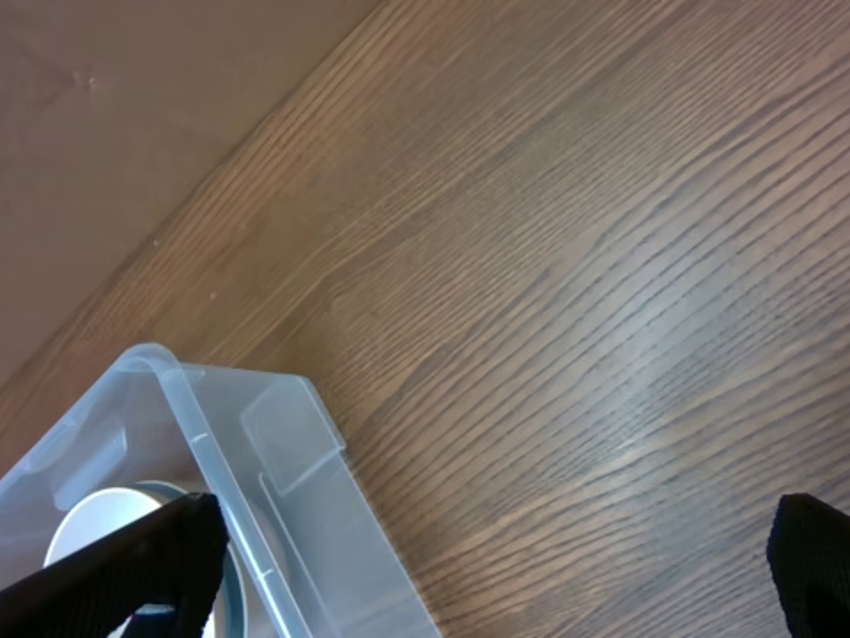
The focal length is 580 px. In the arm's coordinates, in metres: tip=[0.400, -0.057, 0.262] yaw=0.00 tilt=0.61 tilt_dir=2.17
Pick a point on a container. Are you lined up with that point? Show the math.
Container: at (264, 461)
Where the gripper would land if lowered straight down: (655, 404)
Gap right in the picture ≈ -0.268 m
Gap up in the picture ≈ -0.048 m
Picture right, in the arm's axes = (cos(yaw), sin(yaw)) = (cos(0.00), sin(0.00)) = (1.000, 0.000)
Picture up, in the arm's axes = (-sin(yaw), cos(yaw)) = (0.000, 1.000)
Move = gap right · picture right + gap up · picture up = -0.268 · (1.000, 0.000) + (-0.048) · (0.000, 1.000) = (-0.268, -0.048) m
Goal = tip + move = (0.400, -0.057) + (-0.268, -0.048) = (0.132, -0.105) m
Length of the move = √((-0.268)² + (-0.048)²) = 0.272 m
Lined up (within 0.02 m)? 0.272 ≥ 0.02, so no
